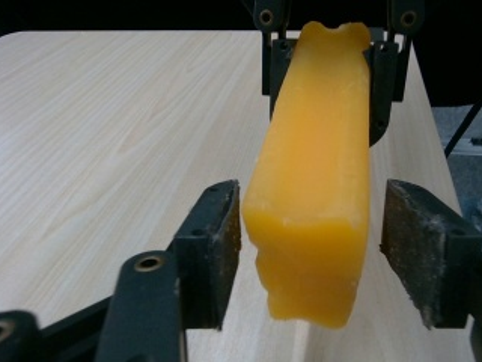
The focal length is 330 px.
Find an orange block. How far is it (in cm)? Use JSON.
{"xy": [314, 174], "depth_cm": 9.4}
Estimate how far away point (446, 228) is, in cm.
7.1
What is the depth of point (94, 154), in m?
0.268
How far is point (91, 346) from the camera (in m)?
0.061
